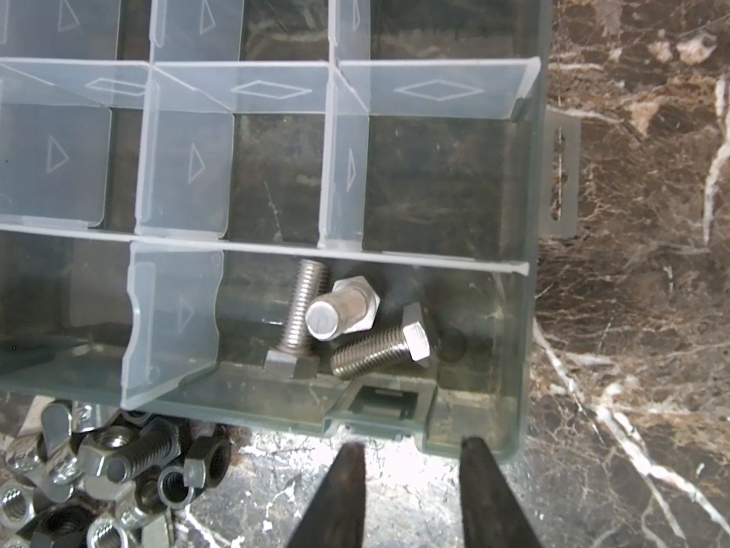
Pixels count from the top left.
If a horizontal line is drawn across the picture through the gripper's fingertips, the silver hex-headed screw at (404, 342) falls above it.
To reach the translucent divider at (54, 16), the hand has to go left.
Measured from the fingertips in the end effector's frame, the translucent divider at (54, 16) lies 16.3 cm to the left, 9.6 cm up and 14.2 cm forward.
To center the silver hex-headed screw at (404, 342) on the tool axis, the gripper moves 0.2 cm to the left and 2.4 cm down.
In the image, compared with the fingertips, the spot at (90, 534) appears lower.
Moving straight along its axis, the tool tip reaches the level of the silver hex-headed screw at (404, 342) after 7.1 cm.
